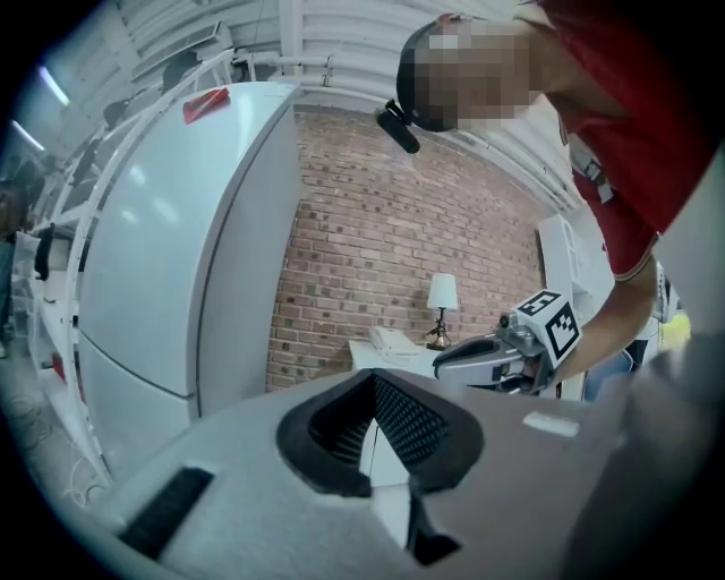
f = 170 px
At what distance from the camera does the surface at (267, 210) appear, in centimeters? A rough figure will do. Just the number.
Answer: 49
Estimate the real-world distance between the surface at (263, 383) and the small lamp at (442, 297). [centimeters] A rough figure will do. Just the number.
Answer: 94
